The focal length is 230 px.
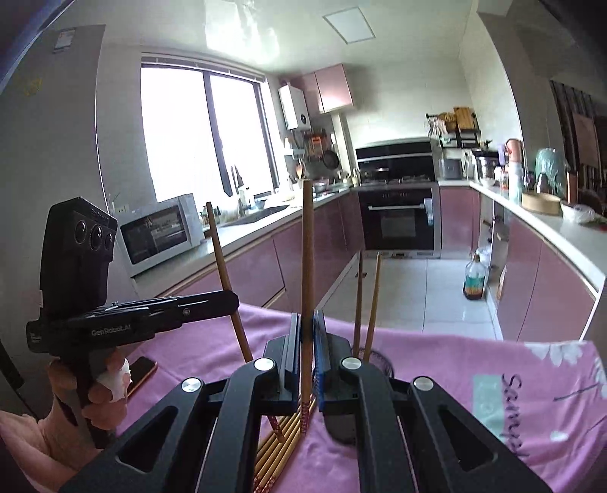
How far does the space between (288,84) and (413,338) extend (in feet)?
8.710

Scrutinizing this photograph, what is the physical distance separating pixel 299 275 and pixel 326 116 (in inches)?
84.39

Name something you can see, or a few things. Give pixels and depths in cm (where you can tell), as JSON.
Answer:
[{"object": "black mesh holder", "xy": [379, 358]}, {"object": "phone", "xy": [142, 374], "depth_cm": 35.2}]

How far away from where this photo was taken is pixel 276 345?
0.091 metres

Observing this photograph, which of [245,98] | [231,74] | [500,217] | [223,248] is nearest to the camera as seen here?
[223,248]

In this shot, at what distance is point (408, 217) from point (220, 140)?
1.856 m

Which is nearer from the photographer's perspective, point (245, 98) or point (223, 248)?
point (223, 248)

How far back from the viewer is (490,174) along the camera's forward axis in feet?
4.265

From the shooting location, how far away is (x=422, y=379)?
0.062m

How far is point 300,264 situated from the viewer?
1442 mm

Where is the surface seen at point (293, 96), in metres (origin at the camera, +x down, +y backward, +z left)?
(-1.779, -2.052, 0.124)

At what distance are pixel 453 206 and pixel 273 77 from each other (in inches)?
90.88

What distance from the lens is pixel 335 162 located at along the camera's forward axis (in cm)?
264.8

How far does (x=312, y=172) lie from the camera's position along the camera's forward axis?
8.401 feet

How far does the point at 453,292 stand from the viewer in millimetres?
1545

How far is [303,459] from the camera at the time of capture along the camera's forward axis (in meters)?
0.199

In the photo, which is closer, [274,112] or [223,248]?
[223,248]

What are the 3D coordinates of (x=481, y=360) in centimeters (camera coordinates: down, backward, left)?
(15.0, -25.3, -26.9)
